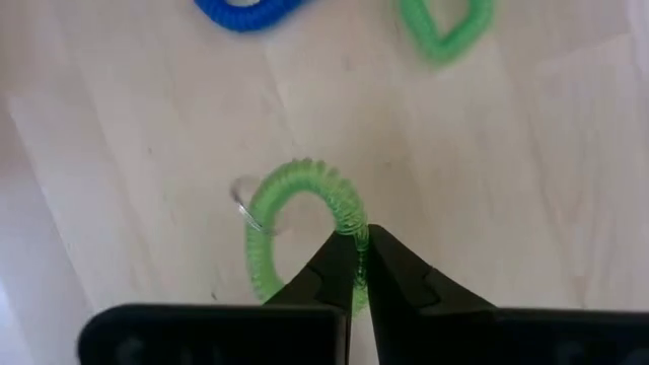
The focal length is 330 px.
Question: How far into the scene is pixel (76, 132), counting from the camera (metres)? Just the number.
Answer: 0.171

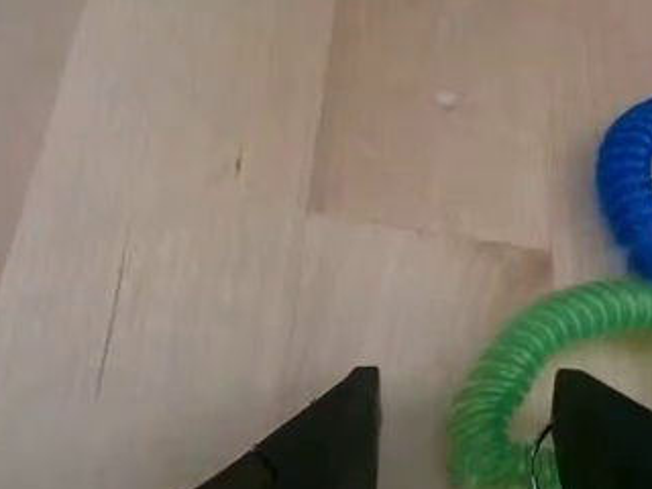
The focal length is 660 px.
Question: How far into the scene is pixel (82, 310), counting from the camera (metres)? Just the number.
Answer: 0.099

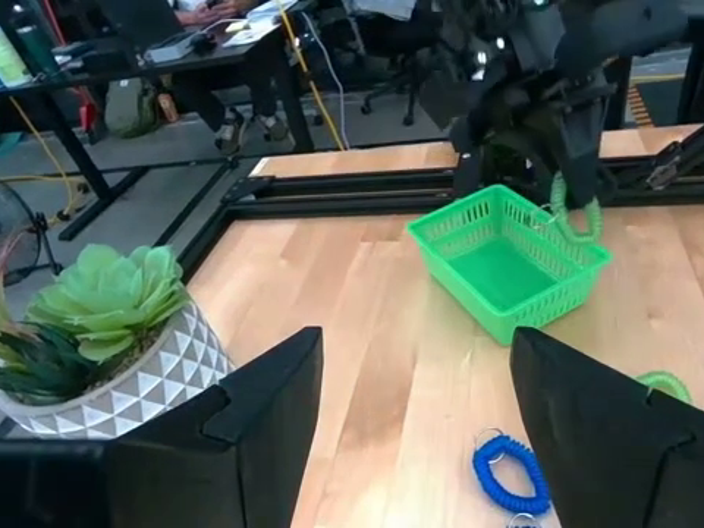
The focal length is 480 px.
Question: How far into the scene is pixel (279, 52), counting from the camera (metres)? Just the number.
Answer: 2.022

